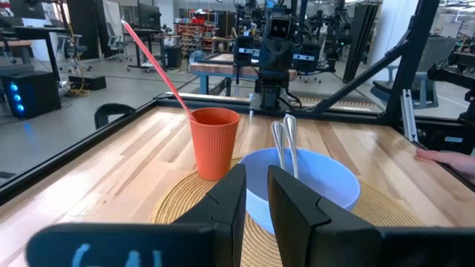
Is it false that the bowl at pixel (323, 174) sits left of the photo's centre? yes
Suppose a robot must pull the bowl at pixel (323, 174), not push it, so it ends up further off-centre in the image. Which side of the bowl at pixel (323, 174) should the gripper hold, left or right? right
